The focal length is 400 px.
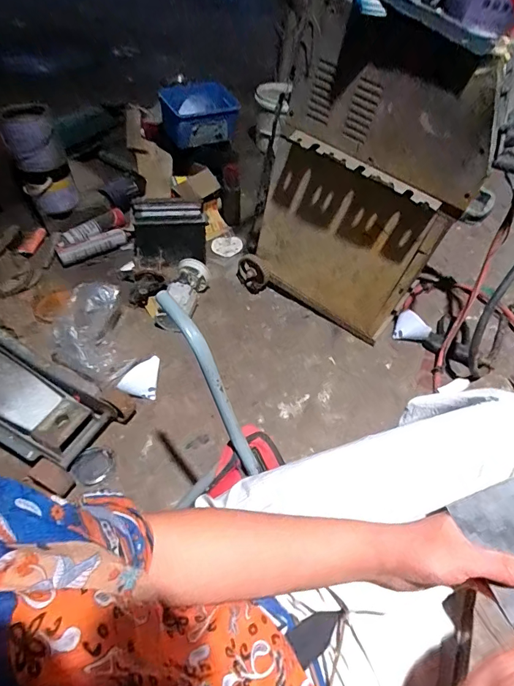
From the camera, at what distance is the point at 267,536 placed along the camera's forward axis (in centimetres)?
35.5

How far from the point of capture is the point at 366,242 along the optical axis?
1050mm

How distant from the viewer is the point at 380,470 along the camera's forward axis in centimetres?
43.1

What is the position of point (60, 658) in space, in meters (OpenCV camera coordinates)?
(-0.104, 0.168, 0.212)

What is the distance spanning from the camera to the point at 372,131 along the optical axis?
86.0 centimetres

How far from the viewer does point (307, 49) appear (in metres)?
0.801

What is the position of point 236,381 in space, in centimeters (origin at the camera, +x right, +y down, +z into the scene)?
(-5.6, 10.7, 111.1)

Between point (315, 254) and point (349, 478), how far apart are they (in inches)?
34.07

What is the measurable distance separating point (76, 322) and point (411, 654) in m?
1.043

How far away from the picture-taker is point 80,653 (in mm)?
221

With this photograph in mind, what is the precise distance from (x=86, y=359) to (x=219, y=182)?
0.864m

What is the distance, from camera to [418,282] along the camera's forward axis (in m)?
1.414

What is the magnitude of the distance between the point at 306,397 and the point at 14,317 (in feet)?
3.118

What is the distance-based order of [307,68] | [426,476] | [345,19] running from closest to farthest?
[426,476] < [345,19] < [307,68]

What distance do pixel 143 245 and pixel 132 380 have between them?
22.40 inches

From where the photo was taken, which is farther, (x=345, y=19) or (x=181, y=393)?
(x=181, y=393)

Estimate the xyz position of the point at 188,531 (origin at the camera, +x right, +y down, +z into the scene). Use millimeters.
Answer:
(-60, 168, 354)

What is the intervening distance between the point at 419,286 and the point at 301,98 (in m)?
0.773

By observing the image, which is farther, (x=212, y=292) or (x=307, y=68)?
(x=212, y=292)

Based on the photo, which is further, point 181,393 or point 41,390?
point 181,393

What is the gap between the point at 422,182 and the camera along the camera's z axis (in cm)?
84.6

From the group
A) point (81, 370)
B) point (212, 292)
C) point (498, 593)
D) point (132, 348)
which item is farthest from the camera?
point (212, 292)

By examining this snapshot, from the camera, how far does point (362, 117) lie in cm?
85.0
